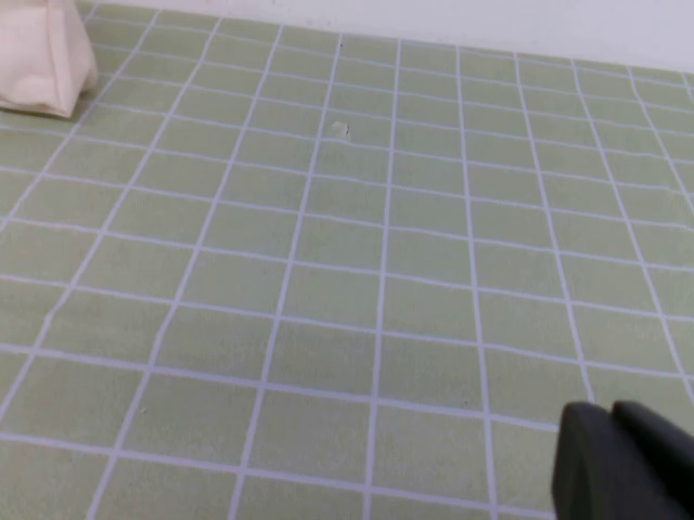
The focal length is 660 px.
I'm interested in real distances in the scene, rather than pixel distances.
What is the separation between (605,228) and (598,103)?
160 millimetres

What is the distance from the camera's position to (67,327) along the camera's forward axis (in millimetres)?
295

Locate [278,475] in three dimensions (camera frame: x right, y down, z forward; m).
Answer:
(-0.026, 0.078, 0.257)

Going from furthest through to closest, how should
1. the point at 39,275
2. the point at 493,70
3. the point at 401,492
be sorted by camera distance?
the point at 493,70 > the point at 39,275 > the point at 401,492

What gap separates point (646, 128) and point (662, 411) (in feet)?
0.881

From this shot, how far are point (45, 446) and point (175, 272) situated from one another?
0.105m

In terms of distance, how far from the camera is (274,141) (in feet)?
1.388

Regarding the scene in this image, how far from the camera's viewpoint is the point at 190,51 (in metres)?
0.494

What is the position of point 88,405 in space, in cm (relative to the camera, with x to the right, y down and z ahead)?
(-10.4, 5.3, 26.8)

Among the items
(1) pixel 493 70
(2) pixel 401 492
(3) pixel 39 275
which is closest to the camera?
(2) pixel 401 492

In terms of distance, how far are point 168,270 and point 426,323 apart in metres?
0.131

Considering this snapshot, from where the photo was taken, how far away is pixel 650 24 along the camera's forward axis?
546 mm

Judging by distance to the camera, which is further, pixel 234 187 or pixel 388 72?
pixel 388 72

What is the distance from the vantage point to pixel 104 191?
366mm

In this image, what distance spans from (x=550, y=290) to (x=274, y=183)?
0.552 feet

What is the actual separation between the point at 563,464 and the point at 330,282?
229 mm

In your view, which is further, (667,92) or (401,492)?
(667,92)

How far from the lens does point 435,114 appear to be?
473 millimetres

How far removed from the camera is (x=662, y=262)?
15.01 inches

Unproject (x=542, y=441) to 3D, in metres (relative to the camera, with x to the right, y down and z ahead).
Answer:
(0.084, 0.072, 0.283)

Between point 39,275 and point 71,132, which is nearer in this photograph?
point 39,275

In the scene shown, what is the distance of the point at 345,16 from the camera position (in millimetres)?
546

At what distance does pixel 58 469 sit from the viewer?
0.813ft
